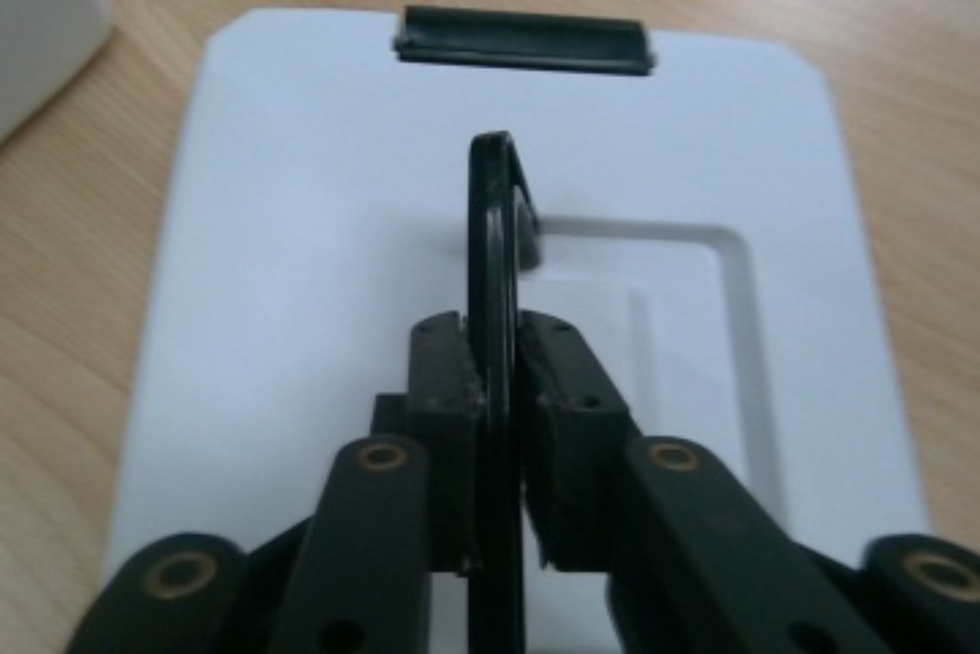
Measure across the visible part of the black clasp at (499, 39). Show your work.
Physical span ≈ 4.6 cm
Endpoints: (399, 33), (648, 48)
Span in the image = √((648 − 399)² + (48 − 33)²) = 249 px
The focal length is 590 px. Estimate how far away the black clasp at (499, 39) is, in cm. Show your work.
Depth = focal length × physical span / span in the image = 590 × 4.6 / 249 = 10.9 cm
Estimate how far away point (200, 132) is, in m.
0.172
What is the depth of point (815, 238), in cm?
17.0
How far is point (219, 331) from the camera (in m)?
0.159
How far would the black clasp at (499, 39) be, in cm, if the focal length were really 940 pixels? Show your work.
Depth = focal length × physical span / span in the image = 940 × 4.6 / 249 = 17.4 cm
